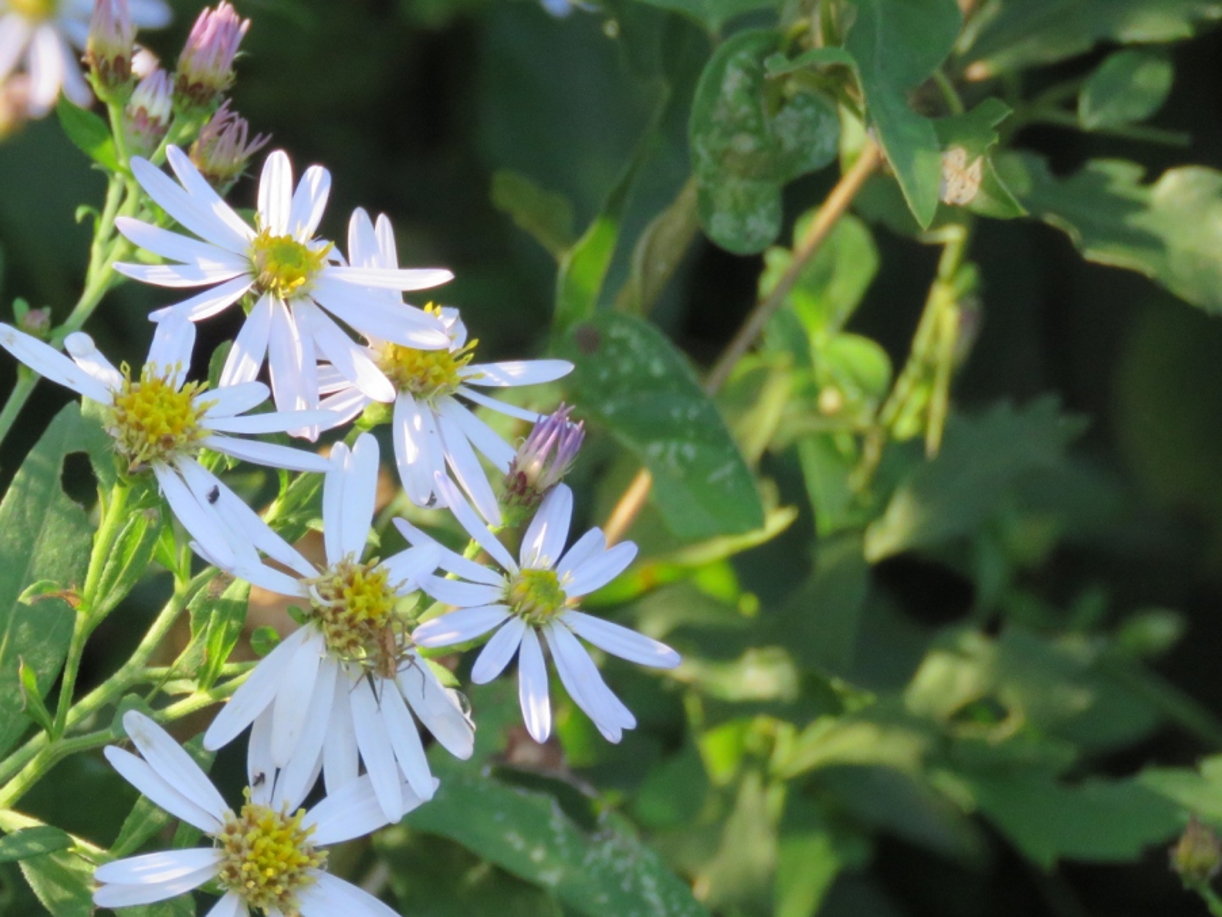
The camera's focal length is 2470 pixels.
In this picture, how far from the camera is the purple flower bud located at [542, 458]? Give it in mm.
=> 195 millimetres
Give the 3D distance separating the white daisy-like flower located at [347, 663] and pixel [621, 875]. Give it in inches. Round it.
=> 2 inches
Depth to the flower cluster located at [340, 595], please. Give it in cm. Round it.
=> 18 centimetres
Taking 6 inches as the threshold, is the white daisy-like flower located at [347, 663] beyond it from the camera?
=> Yes
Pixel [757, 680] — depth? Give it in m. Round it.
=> 0.26 metres
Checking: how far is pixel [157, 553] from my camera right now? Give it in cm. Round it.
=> 18 centimetres
